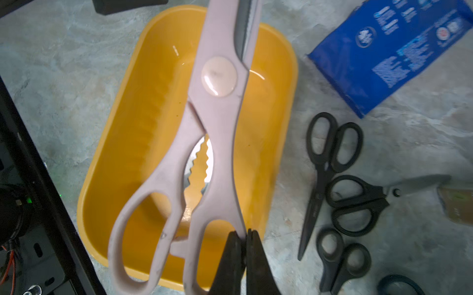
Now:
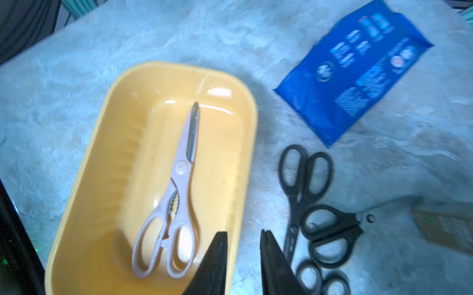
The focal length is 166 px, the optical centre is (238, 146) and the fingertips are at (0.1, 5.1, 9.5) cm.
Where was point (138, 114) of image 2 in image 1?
[166, 66]
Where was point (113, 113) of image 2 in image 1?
[144, 57]
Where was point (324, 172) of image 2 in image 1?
[353, 144]
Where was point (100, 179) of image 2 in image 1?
[129, 128]
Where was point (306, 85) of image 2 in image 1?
[343, 51]
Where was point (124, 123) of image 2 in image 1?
[153, 73]
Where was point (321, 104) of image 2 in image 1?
[357, 72]
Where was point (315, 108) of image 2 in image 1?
[351, 75]
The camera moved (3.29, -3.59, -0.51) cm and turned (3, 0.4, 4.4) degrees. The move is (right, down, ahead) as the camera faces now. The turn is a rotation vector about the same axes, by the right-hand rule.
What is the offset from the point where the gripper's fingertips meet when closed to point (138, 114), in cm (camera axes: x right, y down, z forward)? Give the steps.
Same point in image 1: (166, 66)
Lens distortion: small, but non-square pixels can throw off triangulation
Depth ≈ 21.3 cm
Right of the camera ≈ -12.9 cm
Down from the camera ≈ -3.8 cm
From the fingertips = (right, down, depth) − fingertips = (-12.9, -3.8, 21.3) − (0.1, 5.1, 9.5) = (-13.0, -8.9, 11.8) cm
Between the fingers? no
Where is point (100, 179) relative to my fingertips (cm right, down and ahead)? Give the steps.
Same point in image 1: (129, 128)
Lens distortion: small, but non-square pixels can throw off triangulation
Depth ≈ 17.6 cm
Right of the camera ≈ -14.6 cm
Down from the camera ≈ 3.3 cm
From the fingertips = (right, down, depth) − fingertips = (-14.6, 3.3, 17.6) − (0.1, 5.1, 9.5) = (-14.7, -1.8, 8.1) cm
Between the fingers? no
